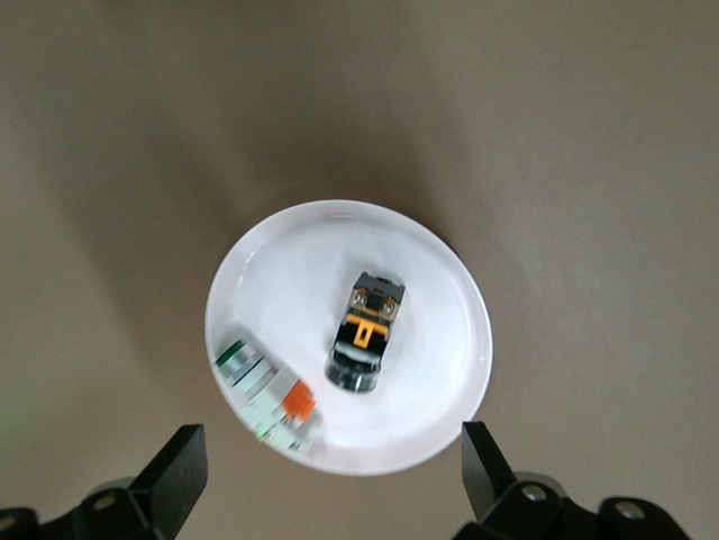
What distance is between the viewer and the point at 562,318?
0.863 feet

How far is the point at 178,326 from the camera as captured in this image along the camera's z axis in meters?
0.31

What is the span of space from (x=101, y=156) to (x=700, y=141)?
1.183 ft

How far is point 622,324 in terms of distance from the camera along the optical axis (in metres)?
0.26

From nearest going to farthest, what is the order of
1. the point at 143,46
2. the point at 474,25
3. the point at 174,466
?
the point at 174,466 → the point at 474,25 → the point at 143,46

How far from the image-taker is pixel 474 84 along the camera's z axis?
9.49 inches

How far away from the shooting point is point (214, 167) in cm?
27.8

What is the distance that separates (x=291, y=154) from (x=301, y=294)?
87 mm

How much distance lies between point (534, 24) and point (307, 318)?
0.700ft

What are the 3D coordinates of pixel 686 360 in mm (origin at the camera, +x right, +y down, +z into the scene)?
(193, 53, 255)

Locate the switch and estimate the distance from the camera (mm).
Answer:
[365,332], 246 mm

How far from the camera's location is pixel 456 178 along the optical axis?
254mm

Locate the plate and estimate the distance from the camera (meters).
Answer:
[438,336], 0.271 meters

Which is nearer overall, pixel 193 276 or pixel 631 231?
pixel 631 231

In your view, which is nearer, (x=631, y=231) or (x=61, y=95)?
(x=631, y=231)

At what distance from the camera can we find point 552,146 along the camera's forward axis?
242 mm

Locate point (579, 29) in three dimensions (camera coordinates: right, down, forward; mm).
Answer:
(114, -127, 226)

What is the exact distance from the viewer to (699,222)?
23.7 centimetres

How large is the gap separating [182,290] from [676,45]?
1.066 feet
